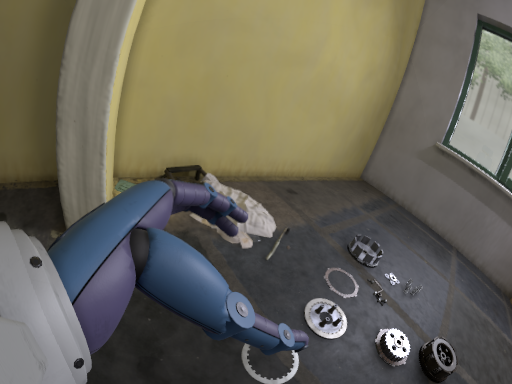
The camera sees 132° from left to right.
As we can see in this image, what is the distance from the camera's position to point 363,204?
120.0 cm

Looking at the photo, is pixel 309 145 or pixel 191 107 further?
pixel 309 145

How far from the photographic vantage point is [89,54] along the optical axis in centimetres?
24.1

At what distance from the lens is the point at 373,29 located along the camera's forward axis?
35.79 inches

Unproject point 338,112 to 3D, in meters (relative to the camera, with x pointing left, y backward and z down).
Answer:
(-0.461, -1.130, -0.445)

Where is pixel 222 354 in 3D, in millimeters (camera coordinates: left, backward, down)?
(57, -304, 276)

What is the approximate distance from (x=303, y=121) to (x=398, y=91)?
44.79 inches

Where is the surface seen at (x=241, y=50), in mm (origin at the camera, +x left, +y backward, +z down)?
(49, -647, -479)

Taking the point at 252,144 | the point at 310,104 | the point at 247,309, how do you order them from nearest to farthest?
the point at 247,309 → the point at 252,144 → the point at 310,104

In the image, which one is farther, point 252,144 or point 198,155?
point 252,144

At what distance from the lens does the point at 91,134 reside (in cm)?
31.8

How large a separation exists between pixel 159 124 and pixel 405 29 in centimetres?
178.2

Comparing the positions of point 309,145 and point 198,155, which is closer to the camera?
point 198,155

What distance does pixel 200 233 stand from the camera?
56.6 centimetres

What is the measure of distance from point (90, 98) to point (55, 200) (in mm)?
362

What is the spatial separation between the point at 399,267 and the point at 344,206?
1.425ft

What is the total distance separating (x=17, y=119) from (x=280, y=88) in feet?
3.068

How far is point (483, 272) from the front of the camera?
0.932 metres

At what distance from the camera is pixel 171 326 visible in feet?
1.048

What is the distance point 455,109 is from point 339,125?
3.543ft

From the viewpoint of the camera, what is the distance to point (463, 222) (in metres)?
1.101

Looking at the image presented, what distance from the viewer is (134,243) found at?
0.074 meters

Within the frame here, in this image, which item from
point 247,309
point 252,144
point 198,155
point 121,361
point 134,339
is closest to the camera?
point 247,309
